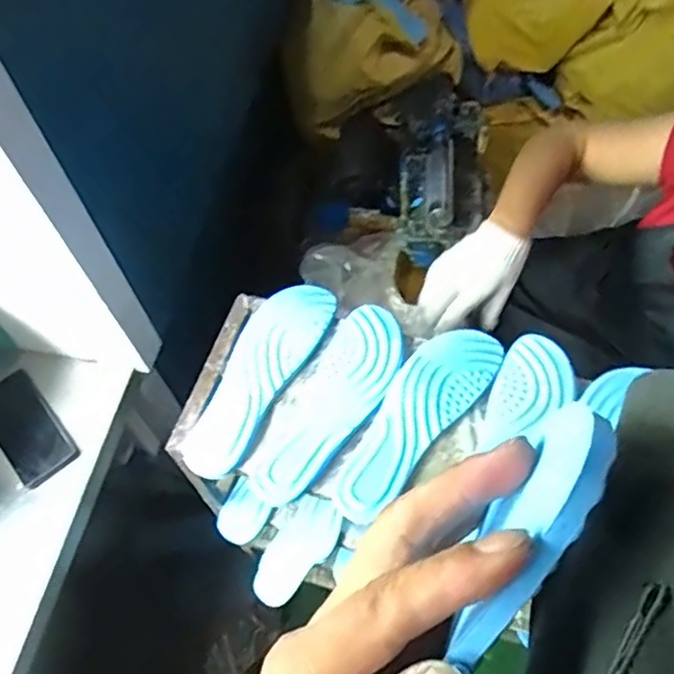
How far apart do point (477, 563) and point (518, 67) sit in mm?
1449

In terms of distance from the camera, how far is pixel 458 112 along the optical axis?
1.074 m

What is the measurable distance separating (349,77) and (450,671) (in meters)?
1.253

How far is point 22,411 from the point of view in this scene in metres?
0.831

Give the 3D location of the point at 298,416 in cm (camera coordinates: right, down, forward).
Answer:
(-4.1, 8.3, 64.3)

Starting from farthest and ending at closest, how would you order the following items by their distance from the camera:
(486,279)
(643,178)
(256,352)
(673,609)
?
(643,178) → (486,279) → (256,352) → (673,609)

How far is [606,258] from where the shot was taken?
3.915 feet

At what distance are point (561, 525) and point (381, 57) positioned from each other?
124.1 centimetres

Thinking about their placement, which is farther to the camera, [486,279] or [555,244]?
[555,244]

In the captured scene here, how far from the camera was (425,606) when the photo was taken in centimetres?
17.8

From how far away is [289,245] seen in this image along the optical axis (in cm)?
131.2

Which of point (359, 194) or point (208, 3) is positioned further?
point (359, 194)

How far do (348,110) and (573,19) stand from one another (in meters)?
0.530

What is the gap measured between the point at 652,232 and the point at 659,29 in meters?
0.693

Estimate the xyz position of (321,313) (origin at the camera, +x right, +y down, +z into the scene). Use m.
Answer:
(-0.017, -0.027, 0.695)

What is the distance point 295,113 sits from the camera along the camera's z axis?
127.7 cm

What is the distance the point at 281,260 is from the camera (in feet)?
4.345

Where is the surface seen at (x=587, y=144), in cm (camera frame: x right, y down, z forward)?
(37.4, -28.7, 91.7)

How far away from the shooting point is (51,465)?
77.5cm

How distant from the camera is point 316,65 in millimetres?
1235

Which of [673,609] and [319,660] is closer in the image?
[673,609]

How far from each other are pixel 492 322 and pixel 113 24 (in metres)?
0.625

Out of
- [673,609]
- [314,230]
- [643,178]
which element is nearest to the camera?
[673,609]
